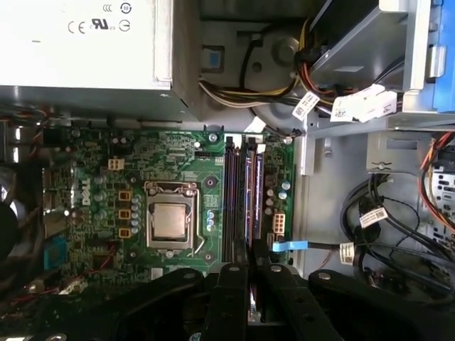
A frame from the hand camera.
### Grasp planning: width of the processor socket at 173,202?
About 4.8 cm

